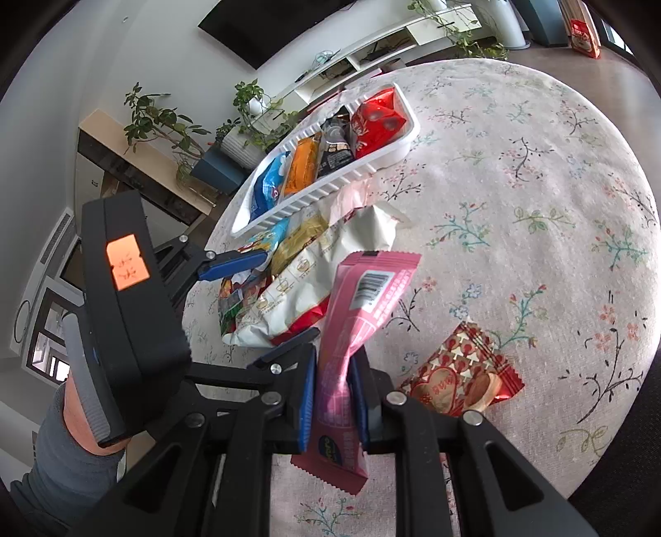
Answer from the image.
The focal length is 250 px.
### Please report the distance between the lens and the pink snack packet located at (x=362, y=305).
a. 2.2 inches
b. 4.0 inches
b

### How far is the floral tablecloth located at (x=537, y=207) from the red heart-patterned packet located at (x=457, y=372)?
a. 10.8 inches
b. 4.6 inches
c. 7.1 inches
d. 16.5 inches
b

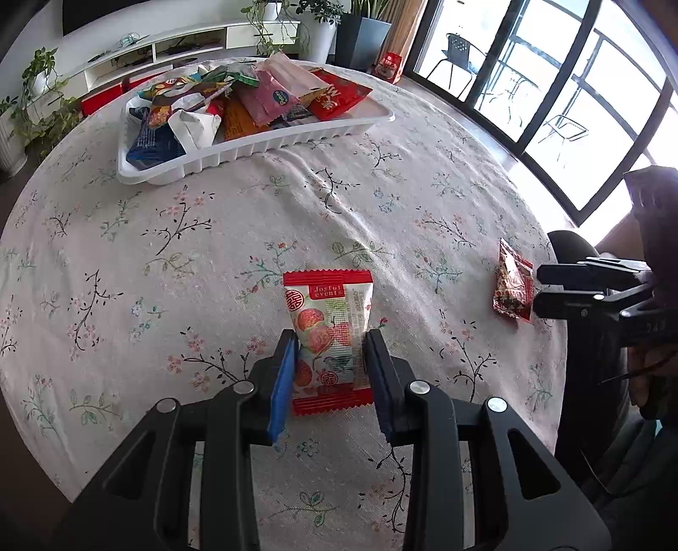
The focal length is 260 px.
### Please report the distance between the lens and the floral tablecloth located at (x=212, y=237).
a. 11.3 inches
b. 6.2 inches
b

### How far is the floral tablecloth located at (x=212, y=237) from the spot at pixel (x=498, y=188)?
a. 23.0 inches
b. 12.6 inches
b

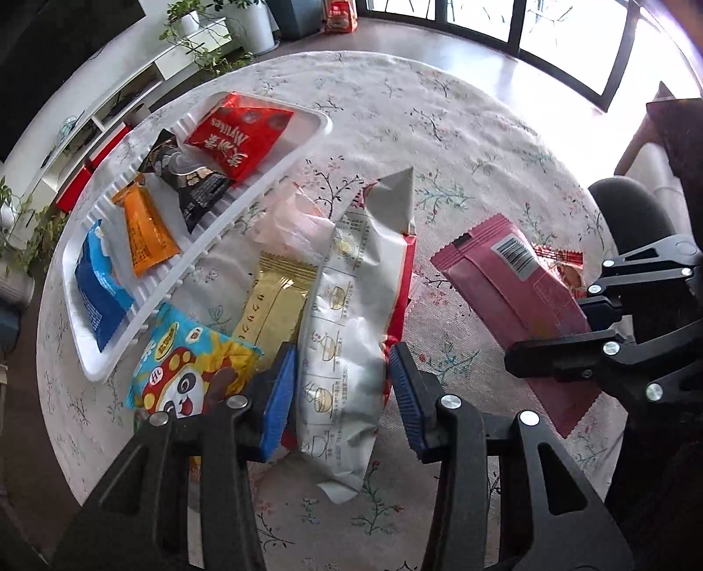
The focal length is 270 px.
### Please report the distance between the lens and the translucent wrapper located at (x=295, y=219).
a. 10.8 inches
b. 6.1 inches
b

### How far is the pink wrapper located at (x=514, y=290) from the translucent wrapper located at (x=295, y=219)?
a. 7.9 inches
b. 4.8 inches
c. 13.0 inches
b

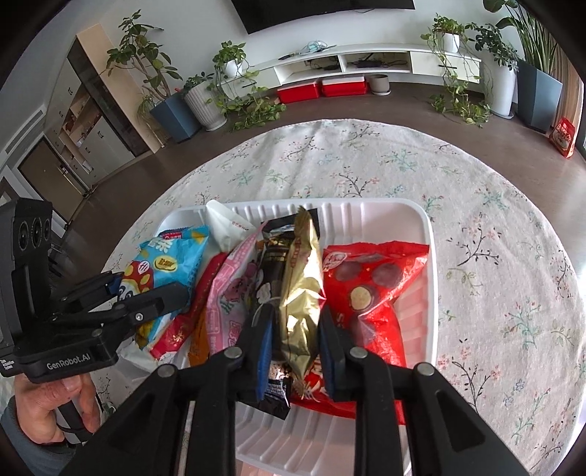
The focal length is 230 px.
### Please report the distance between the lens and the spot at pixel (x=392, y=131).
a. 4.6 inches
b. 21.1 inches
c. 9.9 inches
c

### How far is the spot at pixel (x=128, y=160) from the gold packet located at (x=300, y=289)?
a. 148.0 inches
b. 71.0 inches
a

